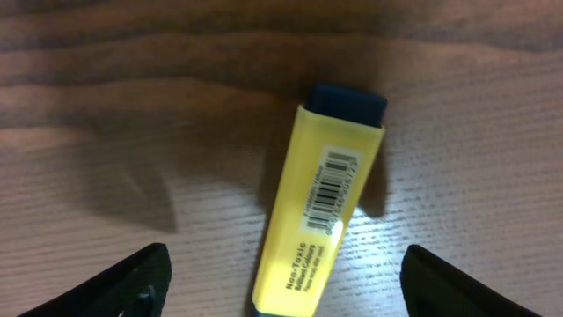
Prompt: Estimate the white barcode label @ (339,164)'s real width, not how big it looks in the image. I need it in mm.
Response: 11 millimeters.

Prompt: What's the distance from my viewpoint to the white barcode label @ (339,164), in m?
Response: 0.081 meters.

